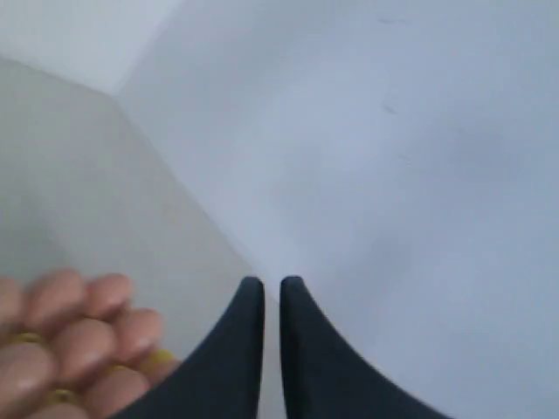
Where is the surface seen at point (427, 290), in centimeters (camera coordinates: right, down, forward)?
(18.2, 12.0, 52.6)

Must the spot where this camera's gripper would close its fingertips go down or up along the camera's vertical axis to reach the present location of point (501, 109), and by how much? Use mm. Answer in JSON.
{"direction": "up", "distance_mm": 123}

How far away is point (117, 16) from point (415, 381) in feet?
2.567

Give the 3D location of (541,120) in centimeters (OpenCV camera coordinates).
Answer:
(27.9, -7.5, 46.2)

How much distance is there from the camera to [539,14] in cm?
46.1

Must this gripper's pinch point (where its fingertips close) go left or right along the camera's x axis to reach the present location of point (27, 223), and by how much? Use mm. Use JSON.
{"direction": "left", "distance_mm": 261}

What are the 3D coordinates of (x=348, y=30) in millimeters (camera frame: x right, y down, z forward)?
(94, -218, 583)

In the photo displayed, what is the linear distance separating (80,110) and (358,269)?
573mm

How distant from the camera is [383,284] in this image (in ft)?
1.812

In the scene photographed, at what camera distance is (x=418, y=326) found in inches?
20.93

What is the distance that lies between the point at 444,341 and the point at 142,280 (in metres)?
0.362

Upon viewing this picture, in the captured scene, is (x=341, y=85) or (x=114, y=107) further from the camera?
(x=114, y=107)

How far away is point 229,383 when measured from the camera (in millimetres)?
70

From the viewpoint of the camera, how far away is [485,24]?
0.490 metres

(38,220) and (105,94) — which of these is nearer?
(38,220)

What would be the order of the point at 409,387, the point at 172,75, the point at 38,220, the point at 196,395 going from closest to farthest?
the point at 196,395, the point at 38,220, the point at 409,387, the point at 172,75

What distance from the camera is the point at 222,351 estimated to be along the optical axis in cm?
8.1

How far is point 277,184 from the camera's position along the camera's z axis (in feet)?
2.096

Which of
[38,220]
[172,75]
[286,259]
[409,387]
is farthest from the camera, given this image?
[172,75]

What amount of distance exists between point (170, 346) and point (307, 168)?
300 millimetres

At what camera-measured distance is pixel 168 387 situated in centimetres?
6.9

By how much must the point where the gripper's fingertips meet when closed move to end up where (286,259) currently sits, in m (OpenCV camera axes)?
(0.013, 0.067, 0.503)

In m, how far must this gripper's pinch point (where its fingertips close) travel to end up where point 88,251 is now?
0.415

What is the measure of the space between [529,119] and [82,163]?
580 millimetres

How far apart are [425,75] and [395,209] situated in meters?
0.168

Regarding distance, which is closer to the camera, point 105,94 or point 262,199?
point 262,199

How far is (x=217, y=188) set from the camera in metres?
0.696
